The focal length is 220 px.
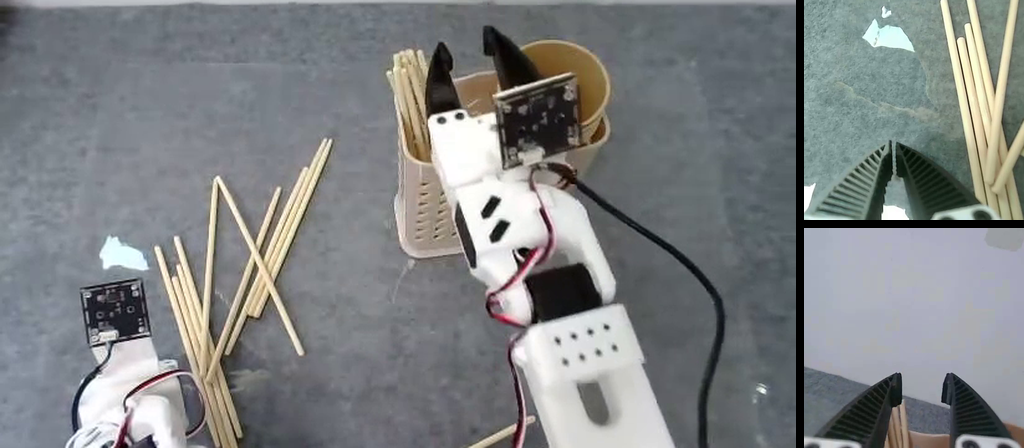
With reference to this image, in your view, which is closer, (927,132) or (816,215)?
(816,215)

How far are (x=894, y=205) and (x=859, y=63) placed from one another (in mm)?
109

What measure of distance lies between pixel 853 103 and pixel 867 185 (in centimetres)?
9.0

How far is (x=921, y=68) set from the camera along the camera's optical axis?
0.17m

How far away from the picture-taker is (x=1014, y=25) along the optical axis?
0.16m

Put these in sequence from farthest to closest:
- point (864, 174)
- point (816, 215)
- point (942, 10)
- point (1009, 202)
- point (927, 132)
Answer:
1. point (942, 10)
2. point (927, 132)
3. point (1009, 202)
4. point (864, 174)
5. point (816, 215)

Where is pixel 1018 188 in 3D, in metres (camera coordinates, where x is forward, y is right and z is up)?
(0.134, 0.063, -0.047)

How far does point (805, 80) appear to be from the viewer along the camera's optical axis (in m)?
0.18

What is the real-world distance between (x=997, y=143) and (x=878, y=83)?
9.4 cm

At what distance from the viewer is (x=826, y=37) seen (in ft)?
0.62

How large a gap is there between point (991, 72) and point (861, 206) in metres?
0.12

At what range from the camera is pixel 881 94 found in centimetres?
16.6

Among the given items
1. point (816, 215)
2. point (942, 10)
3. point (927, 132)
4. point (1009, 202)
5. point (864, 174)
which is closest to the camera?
point (816, 215)

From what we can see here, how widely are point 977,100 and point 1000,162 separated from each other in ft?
0.14

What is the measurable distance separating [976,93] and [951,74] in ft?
0.08

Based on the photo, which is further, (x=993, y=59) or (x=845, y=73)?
(x=845, y=73)

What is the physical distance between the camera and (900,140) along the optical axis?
0.15 m

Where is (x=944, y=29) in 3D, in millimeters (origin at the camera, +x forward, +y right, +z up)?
(169, 23, 61)

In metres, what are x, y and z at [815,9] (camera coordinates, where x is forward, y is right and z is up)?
(0.199, -0.089, 0.090)

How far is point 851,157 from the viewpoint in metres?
0.16

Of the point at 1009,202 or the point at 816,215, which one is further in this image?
the point at 1009,202

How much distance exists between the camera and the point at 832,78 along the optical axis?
0.18m

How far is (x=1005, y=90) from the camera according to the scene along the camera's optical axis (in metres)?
0.15
